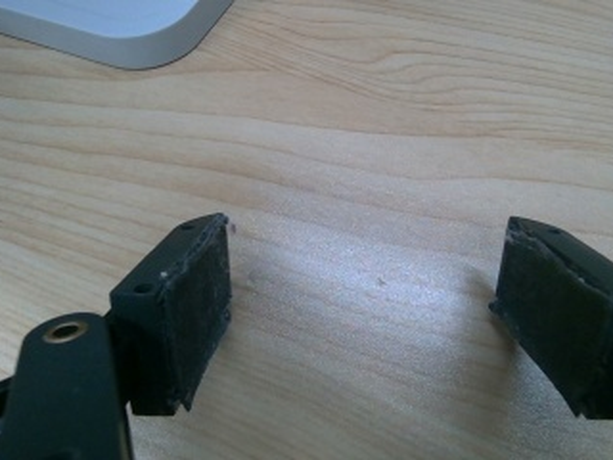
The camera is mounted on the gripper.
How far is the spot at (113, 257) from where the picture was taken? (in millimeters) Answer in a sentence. It's 112 millimetres away.
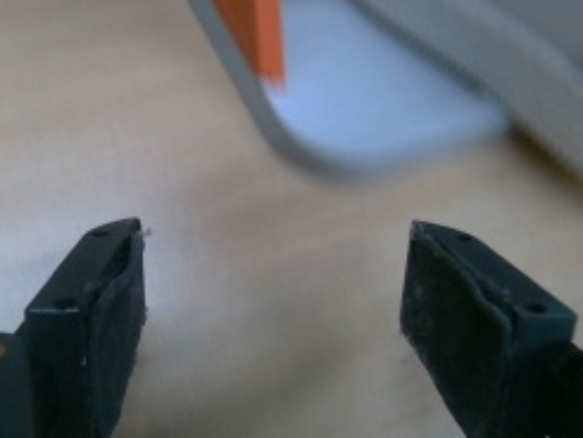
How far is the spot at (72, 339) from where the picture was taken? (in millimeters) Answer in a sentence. It's 64 millimetres away.
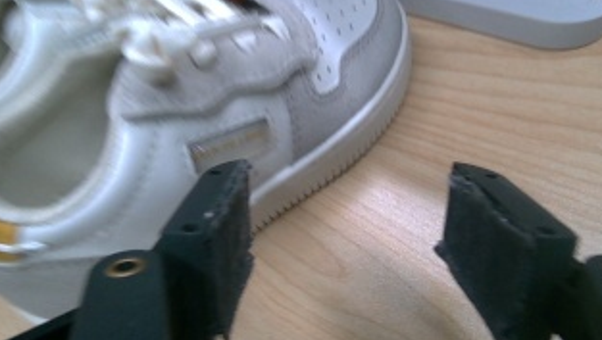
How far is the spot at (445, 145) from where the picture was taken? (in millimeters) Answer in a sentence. It's 145 millimetres away.
